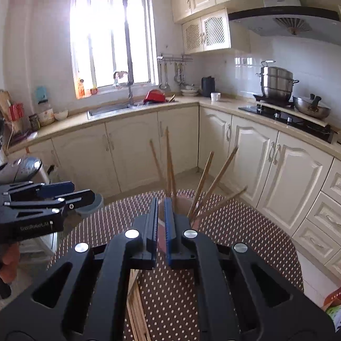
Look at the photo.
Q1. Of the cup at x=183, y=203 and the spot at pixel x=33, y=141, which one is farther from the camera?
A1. spot at pixel x=33, y=141

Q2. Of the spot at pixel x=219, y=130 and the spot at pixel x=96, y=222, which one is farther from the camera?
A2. spot at pixel x=219, y=130

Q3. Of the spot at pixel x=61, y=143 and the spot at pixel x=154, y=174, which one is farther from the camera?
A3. spot at pixel x=154, y=174

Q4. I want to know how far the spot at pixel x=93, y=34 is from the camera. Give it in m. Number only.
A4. 1.151

